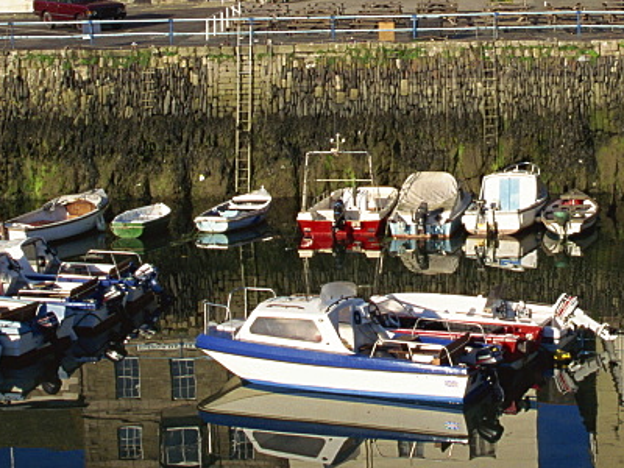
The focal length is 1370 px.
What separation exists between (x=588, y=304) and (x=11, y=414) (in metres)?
10.7

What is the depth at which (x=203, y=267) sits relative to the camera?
2958 centimetres

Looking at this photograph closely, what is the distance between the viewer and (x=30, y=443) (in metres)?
20.6

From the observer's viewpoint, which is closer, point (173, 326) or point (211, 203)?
point (173, 326)

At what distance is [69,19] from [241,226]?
1405 cm

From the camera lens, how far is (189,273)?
2912cm

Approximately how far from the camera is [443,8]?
42.5 meters

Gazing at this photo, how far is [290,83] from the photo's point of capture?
1418 inches

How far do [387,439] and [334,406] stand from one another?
1.53 meters

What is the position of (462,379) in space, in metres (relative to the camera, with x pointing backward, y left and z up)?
(-20.03, -2.20, -2.12)

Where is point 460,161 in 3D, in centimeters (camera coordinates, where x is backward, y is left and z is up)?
(-3479, -381, 185)

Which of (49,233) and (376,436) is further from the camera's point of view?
(49,233)

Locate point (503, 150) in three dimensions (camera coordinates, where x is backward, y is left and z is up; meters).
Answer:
(-34.66, -4.88, 2.12)

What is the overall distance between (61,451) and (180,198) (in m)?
15.7

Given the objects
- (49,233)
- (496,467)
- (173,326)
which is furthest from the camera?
(49,233)

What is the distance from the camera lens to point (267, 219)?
33.7m

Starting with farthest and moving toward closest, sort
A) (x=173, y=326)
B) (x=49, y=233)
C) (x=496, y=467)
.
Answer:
1. (x=49, y=233)
2. (x=173, y=326)
3. (x=496, y=467)

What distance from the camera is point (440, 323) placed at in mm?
22821

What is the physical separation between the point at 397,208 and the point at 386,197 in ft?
3.29

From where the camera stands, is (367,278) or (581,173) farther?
(581,173)

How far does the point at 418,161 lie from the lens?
3487 cm

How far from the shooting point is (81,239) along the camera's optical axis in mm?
32539

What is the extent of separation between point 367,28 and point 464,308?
1809cm
